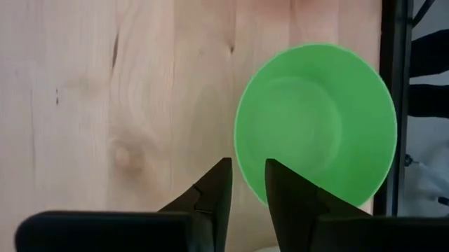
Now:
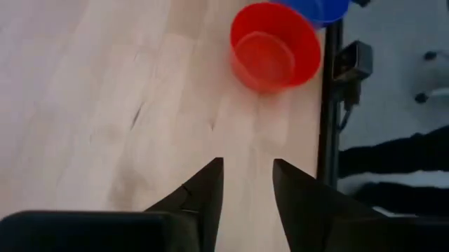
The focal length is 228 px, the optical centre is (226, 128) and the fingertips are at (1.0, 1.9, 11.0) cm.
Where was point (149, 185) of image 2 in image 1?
[159, 147]
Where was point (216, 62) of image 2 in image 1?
out of view
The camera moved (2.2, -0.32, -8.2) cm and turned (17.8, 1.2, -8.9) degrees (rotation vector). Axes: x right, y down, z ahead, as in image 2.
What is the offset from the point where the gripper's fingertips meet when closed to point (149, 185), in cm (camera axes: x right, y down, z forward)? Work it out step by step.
Match in image 1: (159, 147)
Lens distortion: small
With the camera's turn undone = (159, 147) rotated by (-17.8, -1.2, 8.9) degrees = (141, 210)
Disparity in y = 210 - 185 = 25 px
Pixels from centre = 210 - 128 = 82 px
Depth = (focal length * move down - pixels from centre * move ahead) / disparity = (228 * (-0.32) - 82 * (-8.2)) / 25 = (-72.96 - (-672.4)) / 25 = 599.44 / 25 = 24.0 cm
Right of the camera = (x - centre x) * depth / focal length = (149 - 226) * 24.0 / 228 = -8.1 cm
Down from the camera = (y - centre y) * depth / focal length = (185 - 128) * 24.0 / 228 = 6.0 cm
Offset = (right, down, depth) - fingertips = (-8.1, 6.0, 24.0) - (1.0, 1.9, 11.0) = (-9.1, 4.1, 13.0) cm
Between the fingers? no
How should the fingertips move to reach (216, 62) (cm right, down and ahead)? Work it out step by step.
Match in image 1: out of view, so can't triangulate
Estimated depth: about 30.1 cm
Right of the camera = (x - centre x) * depth / focal length = (216 - 226) * 30.1 / 228 = -1.3 cm
Down from the camera = (y - centre y) * depth / focal length = (62 - 128) * 30.1 / 228 = -8.7 cm
Offset = (right, down, depth) - fingertips = (-1.3, -8.7, 30.1) - (1.0, 1.9, 11.0) = (-2.3, -10.6, 19.1) cm
Between the fingers? no
